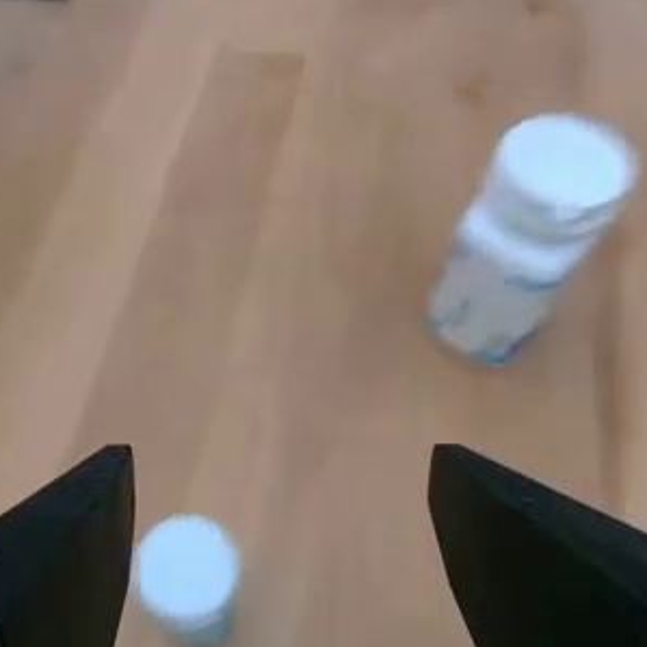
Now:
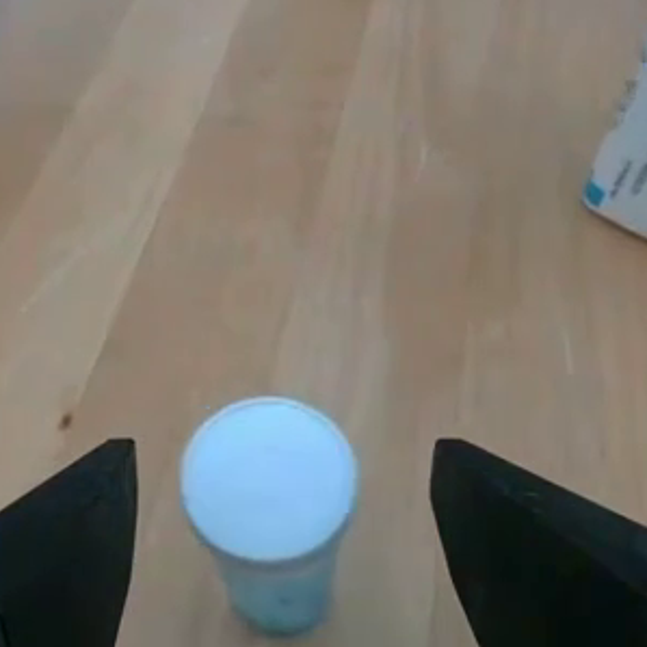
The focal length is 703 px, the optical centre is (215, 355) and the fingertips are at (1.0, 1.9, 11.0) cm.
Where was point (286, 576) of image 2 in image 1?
[199, 623]
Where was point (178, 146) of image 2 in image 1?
[131, 259]
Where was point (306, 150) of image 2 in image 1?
[231, 269]
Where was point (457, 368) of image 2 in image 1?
[332, 454]
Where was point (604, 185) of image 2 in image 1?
[439, 317]
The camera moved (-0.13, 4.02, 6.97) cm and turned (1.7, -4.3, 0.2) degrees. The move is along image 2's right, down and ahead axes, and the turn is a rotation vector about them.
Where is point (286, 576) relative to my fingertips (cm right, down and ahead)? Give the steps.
In image 1: (199, 623)
Lens distortion: small
Without the rotation = (199, 623) rotated by (-1.7, 4.3, -0.2) degrees = (253, 647)
Parallax in y = 647 − 576 = 71 px
Pixels from centre = 647 − 355 = 292 px
Depth = (focal length × move down − pixels from centre × move ahead) ÷ parallax = (703 × 4.02 − 292 × 6.97) ÷ 71 = (2826.06 − 2035.24) ÷ 71 = 790.82 ÷ 71 = 11.1 cm
Right of the camera = (x − centre x) × depth ÷ focal length = (286 − 215) × 11.1 ÷ 703 = 1.1 cm
Down from the camera = (y − centre y) × depth ÷ focal length = (576 − 355) × 11.1 ÷ 703 = 3.5 cm
From the fingertips = (right, down, depth) − fingertips = (1.1, 3.5, 11.1) − (1.0, 1.9, 11.0) = (0.1, 1.6, 0.1) cm
Would the fingertips close on that exact spot? maybe
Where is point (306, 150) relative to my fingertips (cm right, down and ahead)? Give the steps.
In image 1: (231, 269)
Lens distortion: small
Without the rotation = (231, 269) rotated by (-1.7, 4.3, -0.2) degrees = (284, 290)
Parallax in y = 290 − 150 = 140 px
Pixels from centre = 290 − 355 = -65 px
Depth = (focal length × move down − pixels from centre × move ahead) ÷ parallax = (703 × 4.02 − (-65) × 6.97) ÷ 140 = (2826.06 − (-453.05)) ÷ 140 = 3279.11 ÷ 140 = 23.4 cm
Right of the camera = (x − centre x) × depth ÷ focal length = (306 − 215) × 23.4 ÷ 703 = 3.0 cm
Down from the camera = (y − centre y) × depth ÷ focal length = (150 − 355) × 23.4 ÷ 703 = -6.8 cm
From the fingertips = (right, down, depth) − fingertips = (3.0, -6.8, 23.4) − (1.0, 1.9, 11.0) = (2.0, -8.7, 12.4) cm
Would the fingertips close on that exact spot? no
